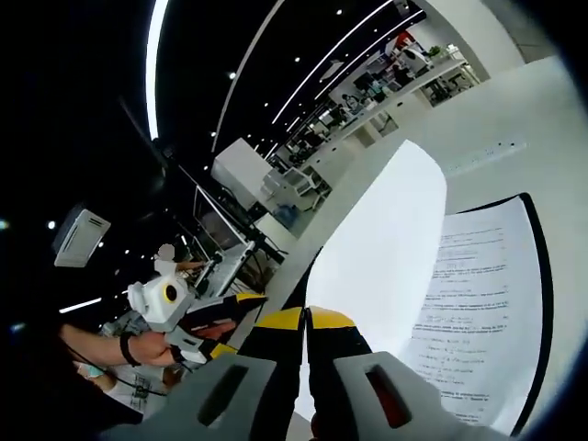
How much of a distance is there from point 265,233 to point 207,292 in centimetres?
139.0

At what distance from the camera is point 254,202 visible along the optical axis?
4.515m

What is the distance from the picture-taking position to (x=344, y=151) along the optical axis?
2454mm

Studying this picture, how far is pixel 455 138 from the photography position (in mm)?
345

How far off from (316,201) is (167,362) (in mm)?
3469

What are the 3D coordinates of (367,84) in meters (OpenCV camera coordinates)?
(1.811, -3.881, 4.139)

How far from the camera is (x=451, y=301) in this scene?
0.480ft

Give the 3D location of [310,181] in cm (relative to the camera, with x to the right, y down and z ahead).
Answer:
(14.0, -72.8, 321.0)

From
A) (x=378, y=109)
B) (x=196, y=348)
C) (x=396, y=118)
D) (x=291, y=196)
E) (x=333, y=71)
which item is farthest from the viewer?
(x=333, y=71)

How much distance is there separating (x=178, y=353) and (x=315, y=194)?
3394mm

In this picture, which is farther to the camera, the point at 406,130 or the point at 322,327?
the point at 406,130

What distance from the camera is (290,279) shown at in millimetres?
516

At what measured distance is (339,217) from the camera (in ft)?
1.918

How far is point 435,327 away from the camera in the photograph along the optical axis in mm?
142

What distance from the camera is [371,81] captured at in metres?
3.983

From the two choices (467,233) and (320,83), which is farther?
(320,83)

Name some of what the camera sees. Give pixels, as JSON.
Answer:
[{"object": "page", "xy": [377, 239]}]

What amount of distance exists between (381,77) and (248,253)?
523.9 centimetres
